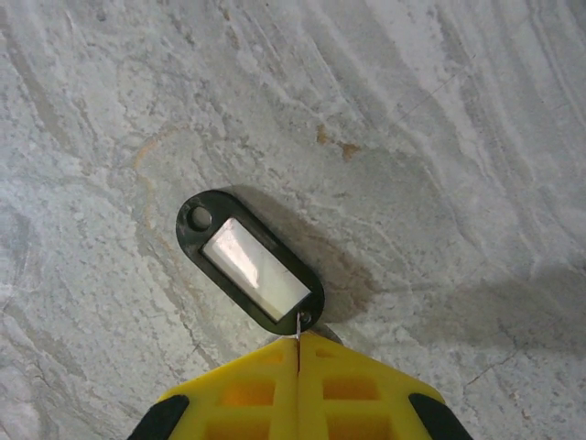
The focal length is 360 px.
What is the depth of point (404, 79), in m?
0.08
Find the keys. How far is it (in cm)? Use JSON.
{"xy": [251, 270], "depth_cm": 10.2}
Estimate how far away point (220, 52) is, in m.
0.09
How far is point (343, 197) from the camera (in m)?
0.09
